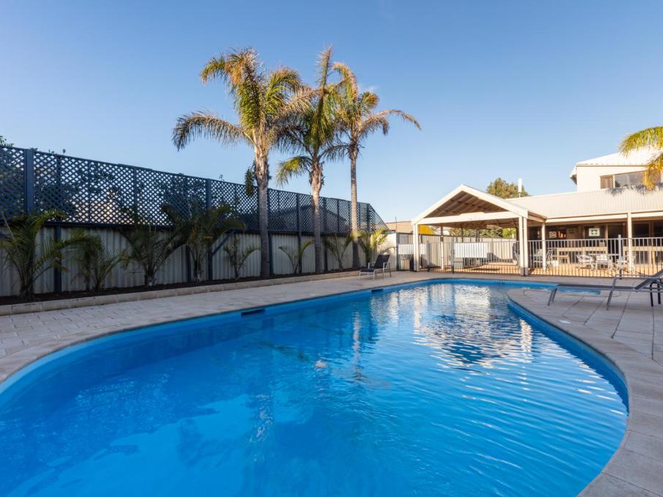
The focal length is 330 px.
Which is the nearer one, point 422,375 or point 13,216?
point 422,375

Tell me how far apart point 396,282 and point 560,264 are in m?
11.6

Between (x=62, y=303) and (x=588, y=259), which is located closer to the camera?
(x=62, y=303)

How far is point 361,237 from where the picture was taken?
15.7 m

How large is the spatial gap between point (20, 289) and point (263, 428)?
7.69 metres

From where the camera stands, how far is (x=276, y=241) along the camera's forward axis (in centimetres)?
1339

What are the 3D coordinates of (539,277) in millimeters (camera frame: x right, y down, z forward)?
(8043, 1122, 13083)

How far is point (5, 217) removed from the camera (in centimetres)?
667

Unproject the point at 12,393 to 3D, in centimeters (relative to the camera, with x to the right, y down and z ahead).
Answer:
(-329, 149, 320)

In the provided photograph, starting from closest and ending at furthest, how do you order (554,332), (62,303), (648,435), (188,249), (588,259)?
(648,435), (554,332), (62,303), (188,249), (588,259)

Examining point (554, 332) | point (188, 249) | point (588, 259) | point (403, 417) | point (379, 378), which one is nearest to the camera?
point (403, 417)

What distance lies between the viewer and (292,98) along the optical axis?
11201mm

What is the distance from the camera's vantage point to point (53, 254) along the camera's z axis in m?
6.87

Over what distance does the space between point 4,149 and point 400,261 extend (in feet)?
52.5

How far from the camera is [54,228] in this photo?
7.64 m

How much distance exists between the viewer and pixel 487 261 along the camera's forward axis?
21.0 metres

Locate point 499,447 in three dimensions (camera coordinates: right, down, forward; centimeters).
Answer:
(127, 151, 255)

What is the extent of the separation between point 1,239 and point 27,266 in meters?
0.77

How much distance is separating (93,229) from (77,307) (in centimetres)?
230

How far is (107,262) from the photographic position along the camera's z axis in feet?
26.2

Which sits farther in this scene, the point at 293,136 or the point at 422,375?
the point at 293,136

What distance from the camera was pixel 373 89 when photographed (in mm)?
14488

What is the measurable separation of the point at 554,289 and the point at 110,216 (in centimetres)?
1092
